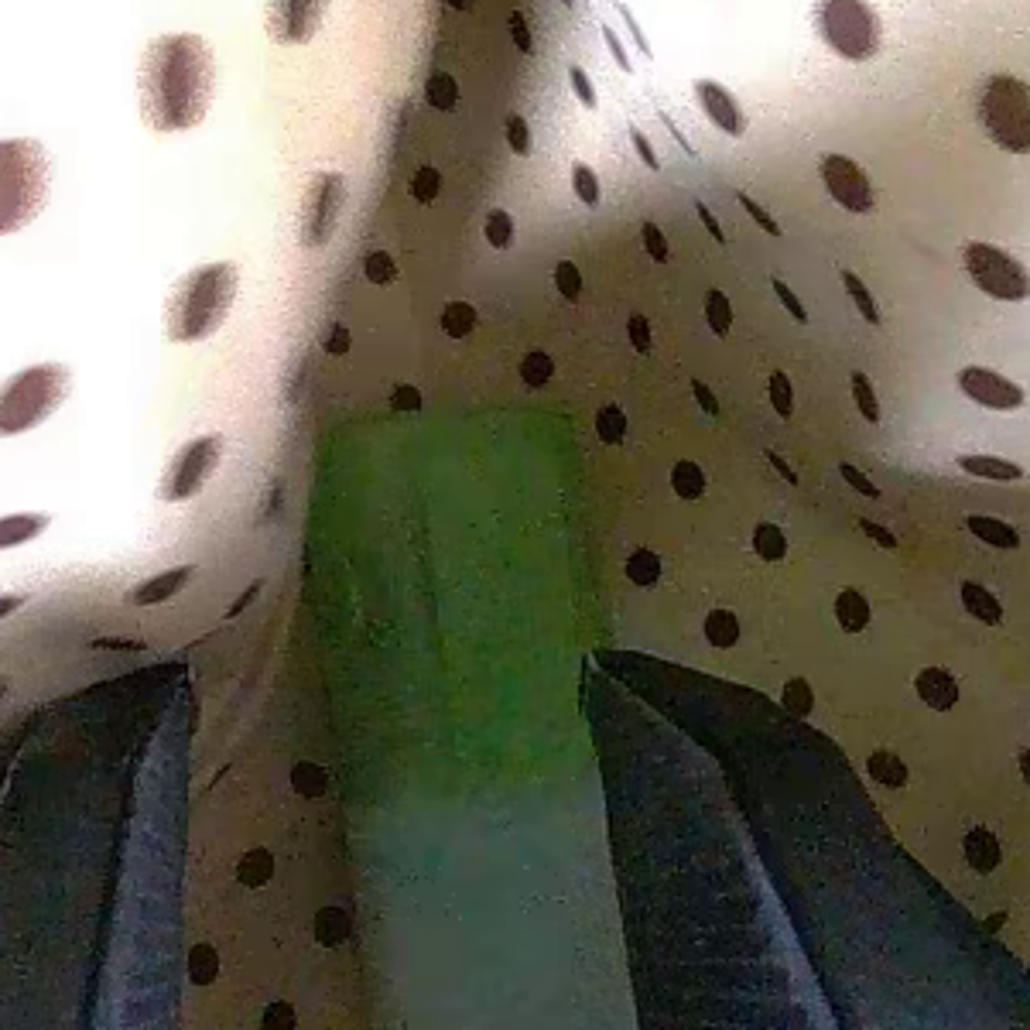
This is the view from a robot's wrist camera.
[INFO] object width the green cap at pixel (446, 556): 2.4 cm
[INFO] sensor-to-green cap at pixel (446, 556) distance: 11.9 cm
